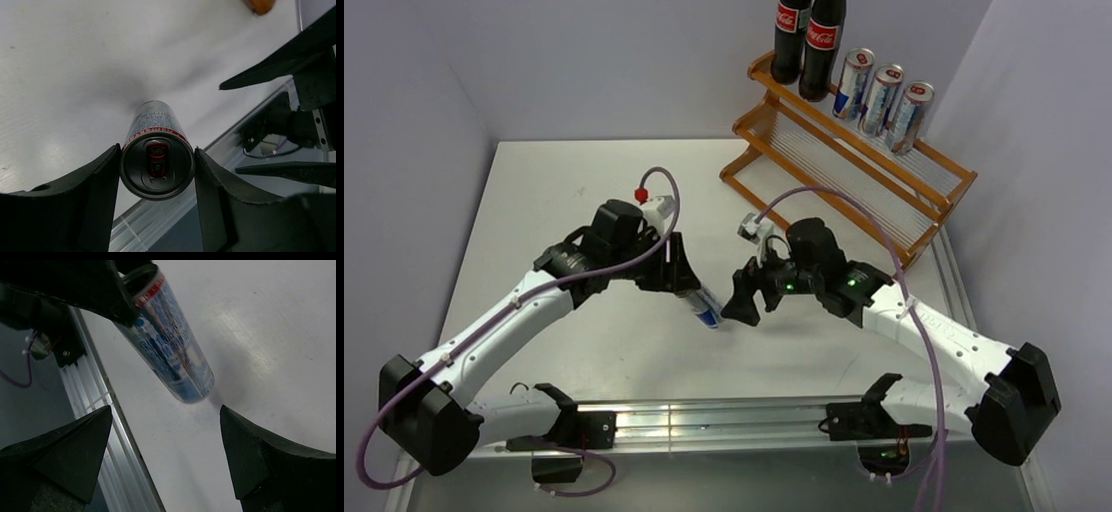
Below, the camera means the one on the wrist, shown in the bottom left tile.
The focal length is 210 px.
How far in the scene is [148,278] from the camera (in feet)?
0.48

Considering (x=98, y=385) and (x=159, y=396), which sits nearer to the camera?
(x=159, y=396)

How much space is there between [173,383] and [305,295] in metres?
0.23

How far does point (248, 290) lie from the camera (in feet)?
1.00

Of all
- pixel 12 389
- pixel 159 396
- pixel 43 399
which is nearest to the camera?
pixel 159 396

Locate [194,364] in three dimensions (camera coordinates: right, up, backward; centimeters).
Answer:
(2.1, 1.9, -19.4)

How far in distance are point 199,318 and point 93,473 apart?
278 mm

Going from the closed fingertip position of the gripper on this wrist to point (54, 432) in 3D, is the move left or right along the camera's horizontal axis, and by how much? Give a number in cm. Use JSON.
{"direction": "left", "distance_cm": 4.9}

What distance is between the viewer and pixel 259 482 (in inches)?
3.12

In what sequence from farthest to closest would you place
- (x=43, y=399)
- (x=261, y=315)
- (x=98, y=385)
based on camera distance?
(x=43, y=399) → (x=98, y=385) → (x=261, y=315)

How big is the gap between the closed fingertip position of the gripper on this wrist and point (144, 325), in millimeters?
64

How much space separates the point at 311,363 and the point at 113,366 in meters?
0.31

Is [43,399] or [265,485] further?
[43,399]

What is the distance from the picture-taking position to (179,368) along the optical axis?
0.19m

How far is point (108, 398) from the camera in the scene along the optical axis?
0.38 meters

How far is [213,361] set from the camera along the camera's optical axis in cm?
31.1

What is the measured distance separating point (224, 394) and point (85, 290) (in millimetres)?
227

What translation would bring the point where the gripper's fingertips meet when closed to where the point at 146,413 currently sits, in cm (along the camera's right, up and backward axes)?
(-3.7, -2.8, -19.5)

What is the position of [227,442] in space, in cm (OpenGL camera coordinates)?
(3.4, -3.5, -12.6)

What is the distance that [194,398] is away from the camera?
0.741ft

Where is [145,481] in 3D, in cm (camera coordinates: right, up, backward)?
(-4.3, -15.4, -32.7)

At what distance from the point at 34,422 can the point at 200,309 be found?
0.41m

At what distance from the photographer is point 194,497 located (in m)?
0.30

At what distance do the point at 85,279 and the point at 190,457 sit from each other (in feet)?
0.86

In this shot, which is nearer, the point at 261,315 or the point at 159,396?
the point at 261,315

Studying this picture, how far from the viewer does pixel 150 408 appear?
1.123 ft

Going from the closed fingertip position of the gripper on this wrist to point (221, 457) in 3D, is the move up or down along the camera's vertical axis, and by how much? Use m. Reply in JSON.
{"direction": "down", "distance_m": 0.084}
